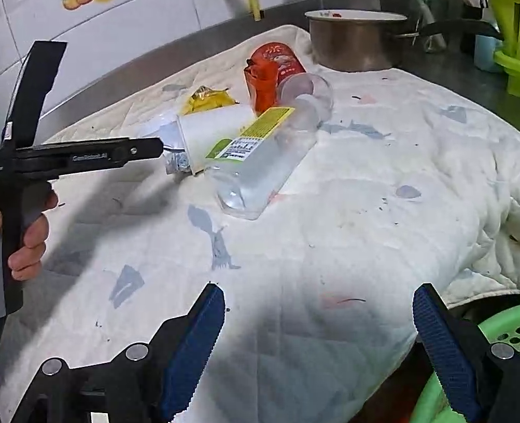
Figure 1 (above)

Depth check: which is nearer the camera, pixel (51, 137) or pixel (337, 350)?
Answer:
pixel (337, 350)
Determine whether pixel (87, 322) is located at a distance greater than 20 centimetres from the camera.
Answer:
yes
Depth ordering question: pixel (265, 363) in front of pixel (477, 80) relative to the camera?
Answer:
yes
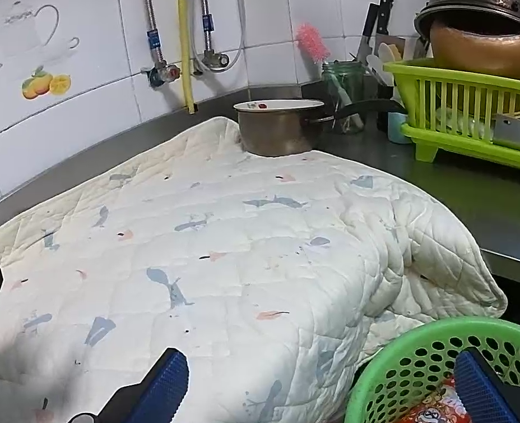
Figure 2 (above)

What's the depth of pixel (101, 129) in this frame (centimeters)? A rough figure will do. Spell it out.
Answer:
sixty-three centimetres
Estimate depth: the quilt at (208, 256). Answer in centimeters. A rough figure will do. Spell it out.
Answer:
forty-one centimetres
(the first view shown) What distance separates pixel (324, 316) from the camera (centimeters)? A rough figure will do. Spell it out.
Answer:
twenty centimetres
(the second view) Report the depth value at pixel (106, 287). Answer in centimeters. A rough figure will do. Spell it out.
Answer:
thirty-nine centimetres
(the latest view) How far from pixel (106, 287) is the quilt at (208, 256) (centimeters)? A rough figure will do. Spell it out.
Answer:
fourteen centimetres
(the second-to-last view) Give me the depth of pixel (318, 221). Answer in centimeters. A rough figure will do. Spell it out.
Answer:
twenty-six centimetres
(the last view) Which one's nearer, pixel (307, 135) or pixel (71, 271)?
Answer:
pixel (71, 271)
